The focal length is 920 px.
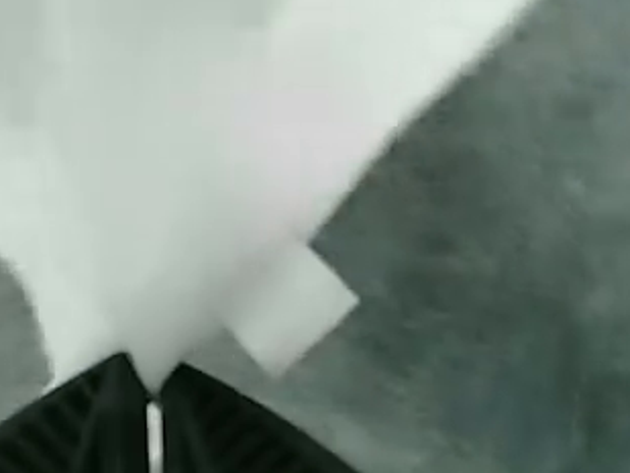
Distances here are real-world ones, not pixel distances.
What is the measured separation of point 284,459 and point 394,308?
3.96 inches

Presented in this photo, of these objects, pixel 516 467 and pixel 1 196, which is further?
pixel 516 467

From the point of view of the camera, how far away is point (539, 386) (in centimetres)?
22.0

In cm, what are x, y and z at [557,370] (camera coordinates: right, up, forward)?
(5.4, -3.0, 21.8)

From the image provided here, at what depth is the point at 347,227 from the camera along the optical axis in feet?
0.644

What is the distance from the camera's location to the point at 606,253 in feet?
0.678

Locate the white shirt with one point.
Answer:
[141, 41]

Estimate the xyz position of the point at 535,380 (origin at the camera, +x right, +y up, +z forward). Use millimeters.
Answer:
(50, -33, 219)

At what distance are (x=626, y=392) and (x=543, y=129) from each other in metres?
0.070

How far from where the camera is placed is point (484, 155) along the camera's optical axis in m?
0.193

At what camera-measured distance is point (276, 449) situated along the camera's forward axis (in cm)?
11.0

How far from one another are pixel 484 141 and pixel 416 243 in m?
0.025

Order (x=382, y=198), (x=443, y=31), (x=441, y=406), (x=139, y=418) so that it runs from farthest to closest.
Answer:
(x=441, y=406) → (x=382, y=198) → (x=443, y=31) → (x=139, y=418)

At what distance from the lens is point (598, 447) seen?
229 mm

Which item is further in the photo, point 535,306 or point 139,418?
point 535,306

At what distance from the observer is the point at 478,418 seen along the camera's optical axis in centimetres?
22.2

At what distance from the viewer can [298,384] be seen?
0.212 metres

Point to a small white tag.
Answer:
(286, 306)

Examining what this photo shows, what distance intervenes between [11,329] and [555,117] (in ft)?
0.403
